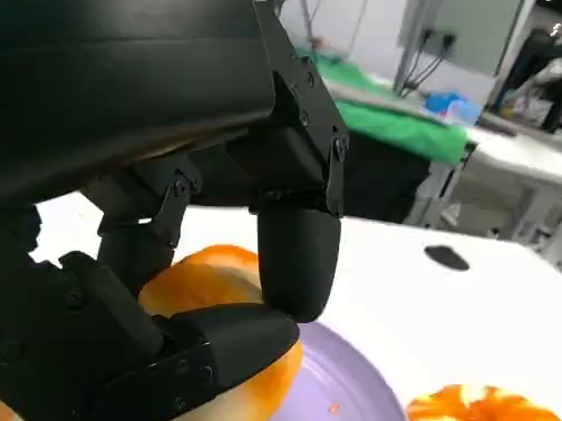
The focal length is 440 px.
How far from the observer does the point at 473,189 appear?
124.76 inches

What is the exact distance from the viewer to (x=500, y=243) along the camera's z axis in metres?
0.660

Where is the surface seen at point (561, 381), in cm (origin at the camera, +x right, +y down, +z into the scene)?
(24.3, 14.9, 36.8)

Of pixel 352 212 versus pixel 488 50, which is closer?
pixel 352 212

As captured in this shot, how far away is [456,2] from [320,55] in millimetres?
451

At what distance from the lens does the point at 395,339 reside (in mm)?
362

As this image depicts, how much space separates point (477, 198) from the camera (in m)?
3.118

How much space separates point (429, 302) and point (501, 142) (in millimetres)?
957

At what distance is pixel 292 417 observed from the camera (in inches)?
9.97

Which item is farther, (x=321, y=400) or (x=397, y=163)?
(x=397, y=163)

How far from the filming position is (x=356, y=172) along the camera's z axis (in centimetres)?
88.2

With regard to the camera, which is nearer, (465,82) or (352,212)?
(352,212)

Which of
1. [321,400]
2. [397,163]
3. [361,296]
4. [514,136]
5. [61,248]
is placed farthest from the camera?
[514,136]

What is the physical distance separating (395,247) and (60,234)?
0.366 m

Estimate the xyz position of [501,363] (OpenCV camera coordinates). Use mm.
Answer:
(191, 133, 370)

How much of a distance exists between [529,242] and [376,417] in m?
1.121

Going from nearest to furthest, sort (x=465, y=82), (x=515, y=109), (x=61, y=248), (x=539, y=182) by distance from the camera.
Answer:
1. (x=61, y=248)
2. (x=539, y=182)
3. (x=465, y=82)
4. (x=515, y=109)

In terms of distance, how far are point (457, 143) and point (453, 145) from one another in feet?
0.040

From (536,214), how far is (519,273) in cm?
68.4

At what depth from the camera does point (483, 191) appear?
10.410 feet

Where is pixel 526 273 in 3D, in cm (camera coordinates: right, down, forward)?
(32.7, 8.4, 57.5)

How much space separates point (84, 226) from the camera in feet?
1.295

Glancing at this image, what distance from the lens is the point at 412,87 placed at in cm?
149.2
